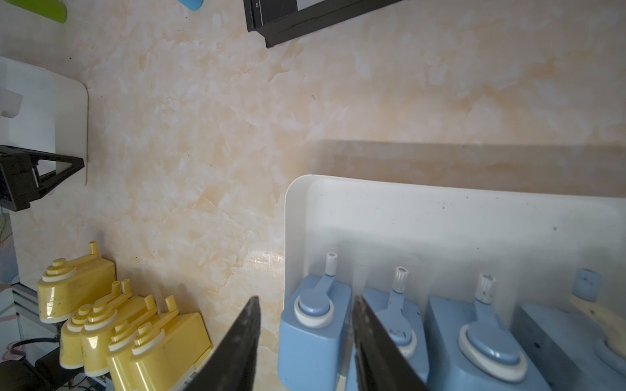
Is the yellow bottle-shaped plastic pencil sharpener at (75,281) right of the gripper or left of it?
Left
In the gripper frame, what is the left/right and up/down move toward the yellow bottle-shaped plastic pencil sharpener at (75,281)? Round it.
36 cm to the left / 18 cm down
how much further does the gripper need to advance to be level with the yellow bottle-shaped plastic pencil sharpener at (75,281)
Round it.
About 18 cm
